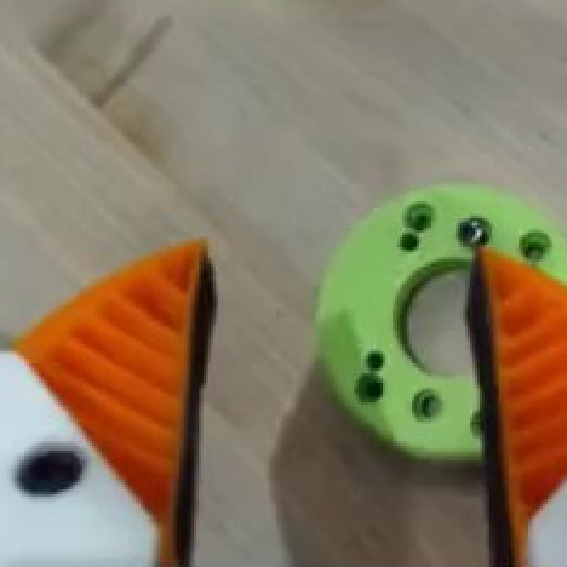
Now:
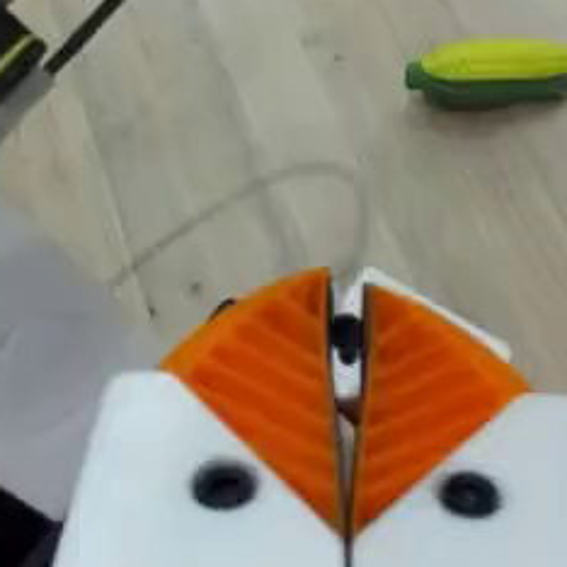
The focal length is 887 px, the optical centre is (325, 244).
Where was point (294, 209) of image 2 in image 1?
out of view
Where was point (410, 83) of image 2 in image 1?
out of view
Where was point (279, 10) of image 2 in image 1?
out of view
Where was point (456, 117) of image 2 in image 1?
out of view
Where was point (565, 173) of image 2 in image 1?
out of view
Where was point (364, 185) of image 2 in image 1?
out of view
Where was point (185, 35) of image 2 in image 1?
out of view
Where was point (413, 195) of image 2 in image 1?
out of view
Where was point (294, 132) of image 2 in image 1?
out of view
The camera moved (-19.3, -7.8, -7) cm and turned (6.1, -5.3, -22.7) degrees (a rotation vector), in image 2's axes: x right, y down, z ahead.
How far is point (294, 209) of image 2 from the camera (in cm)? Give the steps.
In image 1: out of view, so can't triangulate
Depth ≈ 49.2 cm
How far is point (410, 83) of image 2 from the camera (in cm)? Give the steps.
In image 1: out of view, so can't triangulate
Depth ≈ 48.9 cm
